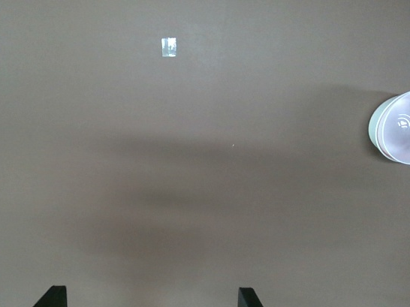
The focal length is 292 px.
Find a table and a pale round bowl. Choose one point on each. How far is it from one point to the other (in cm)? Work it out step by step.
Table: pixel (150, 297), depth ≈ 68.2 cm
Pale round bowl: pixel (395, 127), depth ≈ 47.4 cm
Gap in the image plane ≈ 55.2 cm
Depth gap = 68.2 - 47.4 = 20.8 cm
Straight-line distance = √(gap in the image plane² + depth gap²) = √(55.2² + 20.8²) = 59.0 cm
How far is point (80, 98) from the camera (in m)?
0.542
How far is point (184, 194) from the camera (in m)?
0.589
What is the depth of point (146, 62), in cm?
51.3
